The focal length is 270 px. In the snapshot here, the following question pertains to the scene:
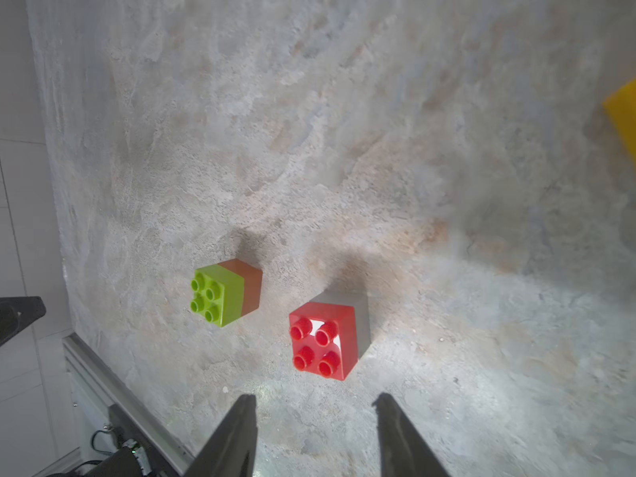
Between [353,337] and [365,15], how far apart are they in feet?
0.530

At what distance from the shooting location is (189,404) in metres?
0.306

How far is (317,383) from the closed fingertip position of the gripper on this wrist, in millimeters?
116

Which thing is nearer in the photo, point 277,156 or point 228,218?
point 277,156

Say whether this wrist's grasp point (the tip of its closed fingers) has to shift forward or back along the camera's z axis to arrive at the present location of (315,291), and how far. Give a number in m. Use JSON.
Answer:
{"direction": "forward", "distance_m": 0.096}

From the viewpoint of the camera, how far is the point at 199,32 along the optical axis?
0.213 m

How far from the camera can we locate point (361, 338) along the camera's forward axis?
15.8 centimetres

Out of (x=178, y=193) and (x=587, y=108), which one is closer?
(x=587, y=108)

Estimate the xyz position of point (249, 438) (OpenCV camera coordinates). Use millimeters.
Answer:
(-20, 54, 74)

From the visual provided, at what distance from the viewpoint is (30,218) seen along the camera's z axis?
0.464 m

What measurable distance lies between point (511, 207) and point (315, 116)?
11.7 centimetres

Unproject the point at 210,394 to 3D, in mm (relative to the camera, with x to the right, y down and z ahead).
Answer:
(-117, 157, 279)

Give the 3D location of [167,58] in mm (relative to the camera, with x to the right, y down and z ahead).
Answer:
(-130, -144, 237)

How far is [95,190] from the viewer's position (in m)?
0.357

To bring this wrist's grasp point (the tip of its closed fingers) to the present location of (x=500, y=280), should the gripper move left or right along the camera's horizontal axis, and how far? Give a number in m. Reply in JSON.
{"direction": "right", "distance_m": 0.089}

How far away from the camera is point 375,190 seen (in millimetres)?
156

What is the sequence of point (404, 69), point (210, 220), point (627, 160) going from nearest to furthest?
1. point (627, 160)
2. point (404, 69)
3. point (210, 220)

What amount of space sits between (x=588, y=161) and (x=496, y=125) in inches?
1.42

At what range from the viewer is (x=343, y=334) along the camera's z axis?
14.0cm

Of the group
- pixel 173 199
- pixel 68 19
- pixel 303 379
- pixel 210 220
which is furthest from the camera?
pixel 68 19

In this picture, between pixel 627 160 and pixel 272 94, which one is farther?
pixel 272 94

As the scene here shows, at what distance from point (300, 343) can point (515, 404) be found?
0.113m

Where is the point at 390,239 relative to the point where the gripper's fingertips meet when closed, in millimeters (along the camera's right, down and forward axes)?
(43, -54, 63)

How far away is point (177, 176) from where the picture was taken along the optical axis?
255 millimetres

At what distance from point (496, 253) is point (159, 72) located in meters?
0.295

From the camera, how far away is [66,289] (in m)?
0.531
